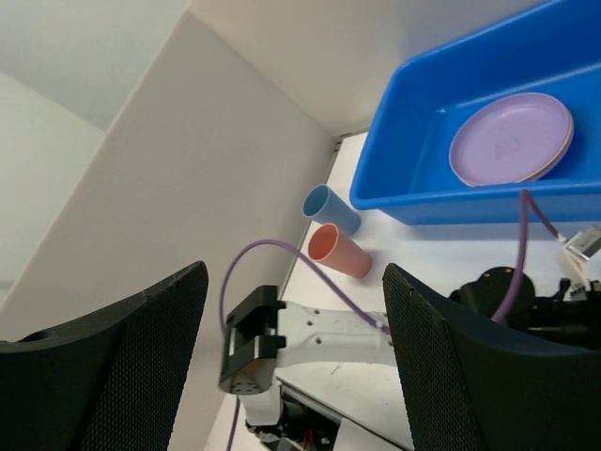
Q: Check whether the camera can see a lavender plate. True or false?
A: true
Q: Locate the blue cup with one point.
A: (331, 209)
Q: I need the actual distance from the salmon cup at (341, 251) to point (203, 284), not the on-screen one. (in centimeters) A rough figure will do. Reply in plain English.
A: Going straight from the salmon cup at (341, 251) to point (203, 284) covers 61 centimeters.
Q: What's the length of the vector from point (357, 153) to point (258, 85) in centimeters? A rough figure will do. Reply in plain English.
A: The vector from point (357, 153) to point (258, 85) has a length of 34 centimeters.
